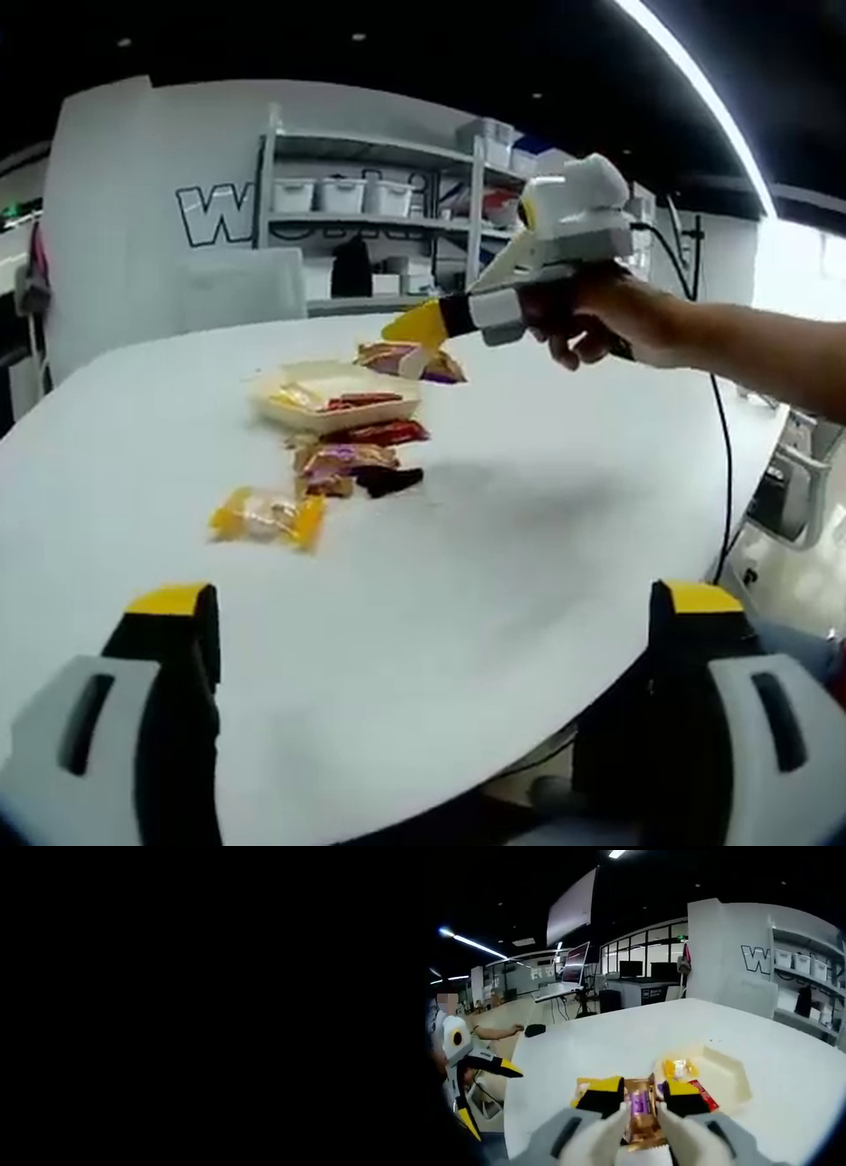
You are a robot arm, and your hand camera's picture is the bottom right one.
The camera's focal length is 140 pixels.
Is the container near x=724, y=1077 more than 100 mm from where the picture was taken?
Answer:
yes
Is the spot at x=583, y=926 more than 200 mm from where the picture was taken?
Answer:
yes
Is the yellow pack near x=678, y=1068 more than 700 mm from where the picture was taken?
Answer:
no
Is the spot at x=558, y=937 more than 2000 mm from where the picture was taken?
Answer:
no
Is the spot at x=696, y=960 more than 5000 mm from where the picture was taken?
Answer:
no
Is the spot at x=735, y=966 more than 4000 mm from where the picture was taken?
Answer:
no
